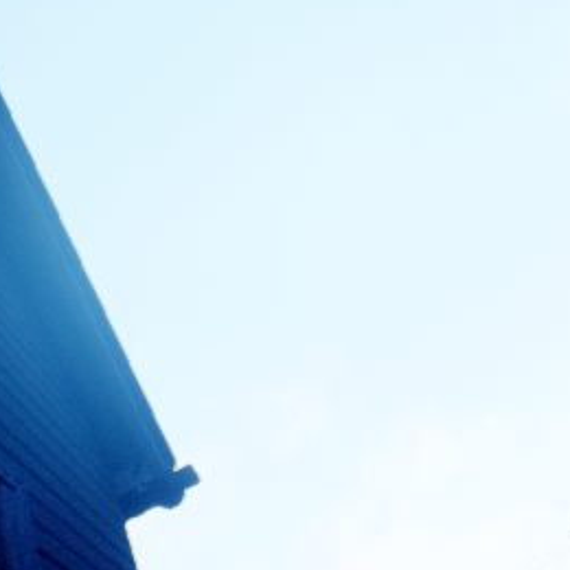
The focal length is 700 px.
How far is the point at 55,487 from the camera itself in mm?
4697

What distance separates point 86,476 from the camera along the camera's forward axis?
5.51 m

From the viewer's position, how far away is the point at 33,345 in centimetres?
559

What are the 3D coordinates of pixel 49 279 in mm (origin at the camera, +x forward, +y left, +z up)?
(5972, 1900, 108)

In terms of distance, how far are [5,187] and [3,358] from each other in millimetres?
1687

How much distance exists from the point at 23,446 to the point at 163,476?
2.03m

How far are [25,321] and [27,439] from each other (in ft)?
4.43

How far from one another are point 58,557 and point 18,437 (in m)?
0.70

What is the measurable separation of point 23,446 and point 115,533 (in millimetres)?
1532

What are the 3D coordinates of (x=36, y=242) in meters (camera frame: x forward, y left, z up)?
(5.89, 2.00, 0.41)

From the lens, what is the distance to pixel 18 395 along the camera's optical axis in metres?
4.72

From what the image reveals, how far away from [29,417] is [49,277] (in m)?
1.55

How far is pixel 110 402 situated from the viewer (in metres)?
6.27

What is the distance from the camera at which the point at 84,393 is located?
6218 millimetres

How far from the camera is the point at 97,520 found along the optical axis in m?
5.31

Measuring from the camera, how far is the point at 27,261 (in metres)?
5.91

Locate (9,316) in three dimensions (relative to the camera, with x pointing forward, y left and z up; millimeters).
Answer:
(5264, 1934, -167)

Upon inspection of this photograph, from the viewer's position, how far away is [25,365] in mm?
5145
